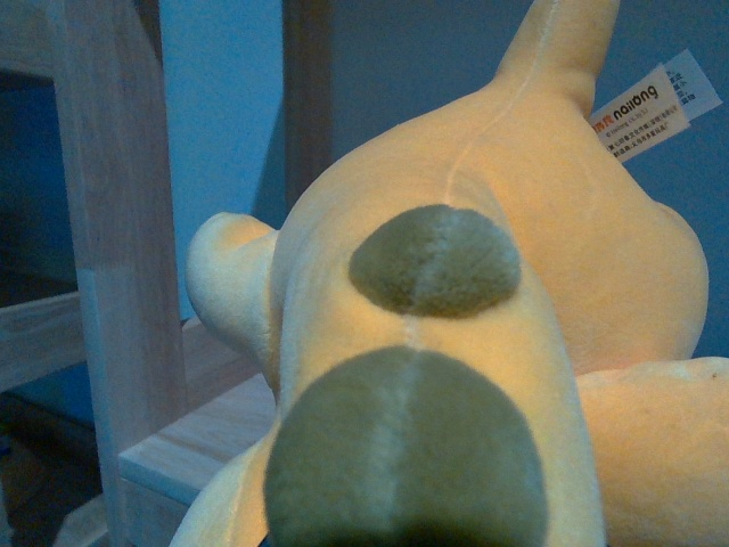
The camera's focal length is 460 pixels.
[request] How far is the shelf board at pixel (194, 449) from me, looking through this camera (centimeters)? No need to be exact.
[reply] It's 33 centimeters away.
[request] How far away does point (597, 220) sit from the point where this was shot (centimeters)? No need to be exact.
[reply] Its depth is about 11 centimeters.
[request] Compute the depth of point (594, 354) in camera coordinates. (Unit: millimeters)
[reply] Estimated at 105 millimeters.
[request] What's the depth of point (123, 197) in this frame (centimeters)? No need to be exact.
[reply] Estimated at 30 centimeters.
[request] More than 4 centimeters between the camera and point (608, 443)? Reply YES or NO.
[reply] YES
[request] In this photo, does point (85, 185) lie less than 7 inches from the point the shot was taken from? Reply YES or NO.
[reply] NO
